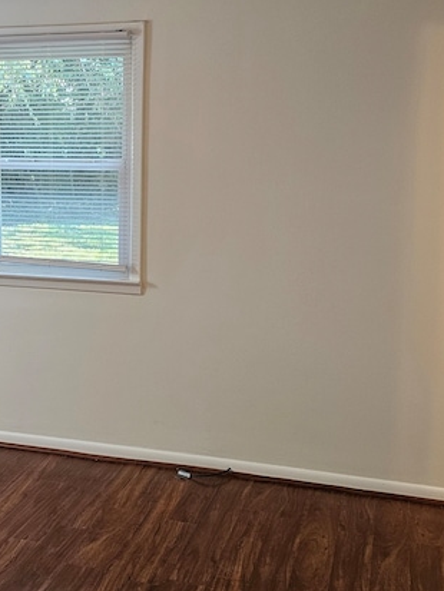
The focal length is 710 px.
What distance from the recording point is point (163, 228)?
11.3 feet

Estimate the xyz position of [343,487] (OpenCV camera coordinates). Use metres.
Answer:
(0.55, 0.89, 3.48)

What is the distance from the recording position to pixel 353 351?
3.38m

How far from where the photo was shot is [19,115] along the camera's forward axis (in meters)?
3.45

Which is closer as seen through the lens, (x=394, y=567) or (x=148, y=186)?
(x=394, y=567)

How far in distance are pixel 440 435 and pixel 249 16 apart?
2.08 meters

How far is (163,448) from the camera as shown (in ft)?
11.9

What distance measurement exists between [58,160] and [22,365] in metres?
1.10

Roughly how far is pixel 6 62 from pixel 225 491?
235 cm

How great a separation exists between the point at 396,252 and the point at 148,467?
159cm

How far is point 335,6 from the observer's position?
313 centimetres

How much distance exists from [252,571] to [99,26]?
2.48 m

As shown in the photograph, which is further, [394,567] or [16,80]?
[16,80]

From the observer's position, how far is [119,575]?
8.71ft

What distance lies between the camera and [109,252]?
352 centimetres

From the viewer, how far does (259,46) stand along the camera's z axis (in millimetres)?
3208

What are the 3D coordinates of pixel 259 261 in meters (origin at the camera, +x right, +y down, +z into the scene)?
(0.17, -0.17, 3.38)

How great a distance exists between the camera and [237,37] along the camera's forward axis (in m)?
3.22

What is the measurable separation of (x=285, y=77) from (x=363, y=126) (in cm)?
41

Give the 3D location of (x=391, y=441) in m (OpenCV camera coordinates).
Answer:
(0.76, 0.66, 3.43)

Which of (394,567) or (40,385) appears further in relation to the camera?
(40,385)
